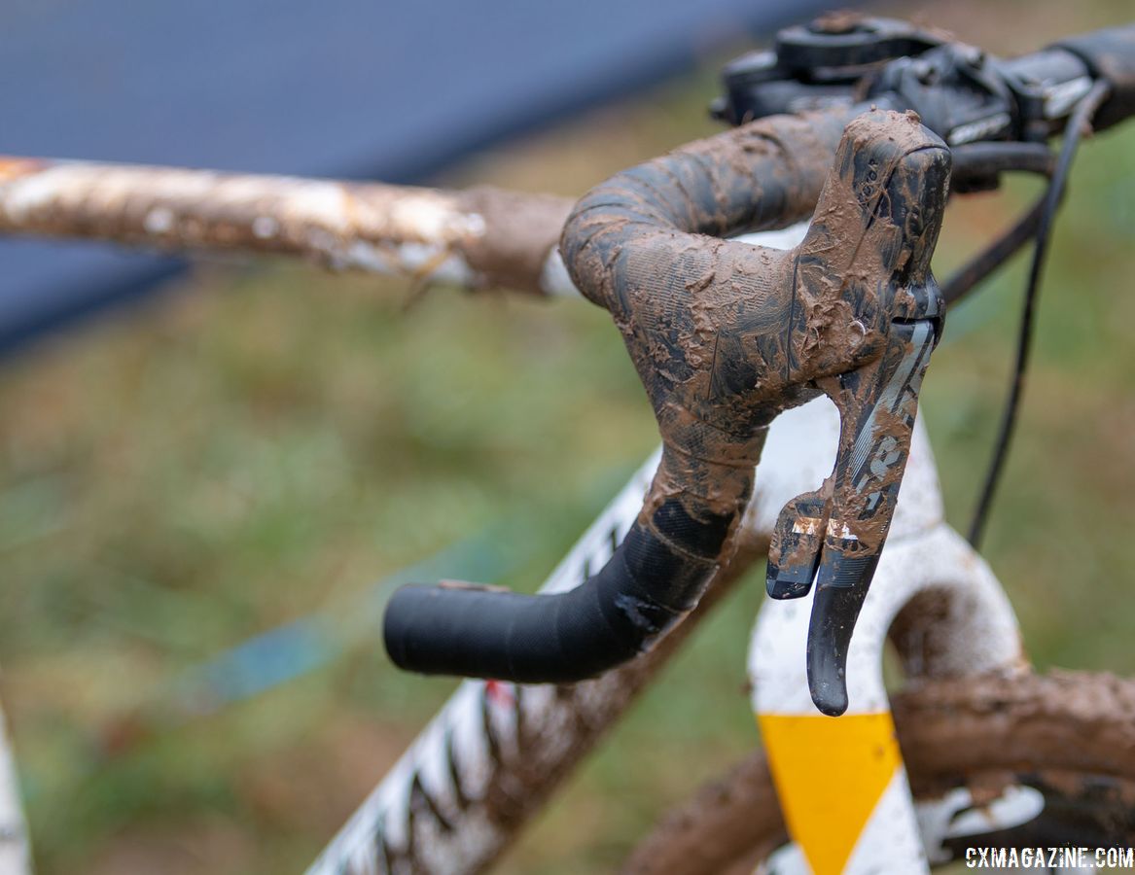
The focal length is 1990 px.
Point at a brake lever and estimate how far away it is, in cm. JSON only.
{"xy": [868, 441], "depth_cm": 55.7}
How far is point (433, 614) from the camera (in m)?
0.670
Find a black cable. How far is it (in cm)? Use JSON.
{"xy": [1031, 302], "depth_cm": 79.9}
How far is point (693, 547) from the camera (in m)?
0.616
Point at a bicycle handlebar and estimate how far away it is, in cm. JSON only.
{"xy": [729, 375], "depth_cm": 58.1}
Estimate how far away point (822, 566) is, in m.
0.564
